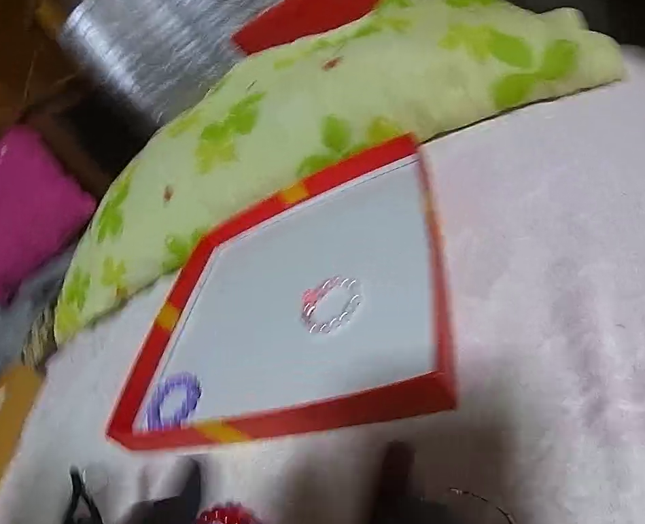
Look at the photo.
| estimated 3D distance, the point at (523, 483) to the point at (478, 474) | 21mm. |
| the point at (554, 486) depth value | 131mm. |
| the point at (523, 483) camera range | 139mm. |
